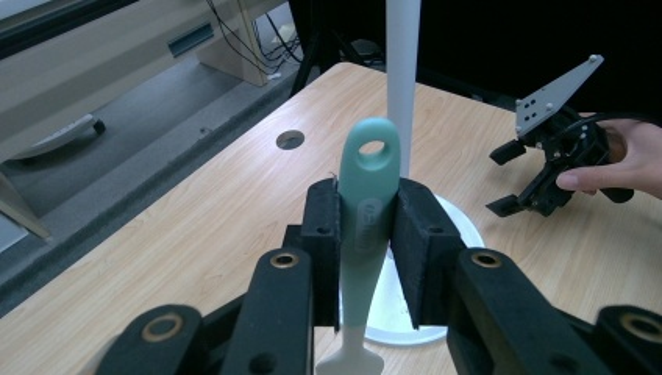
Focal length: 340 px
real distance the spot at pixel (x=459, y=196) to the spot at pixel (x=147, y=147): 157.6 cm
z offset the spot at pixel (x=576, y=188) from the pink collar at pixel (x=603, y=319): Pink collar not visible
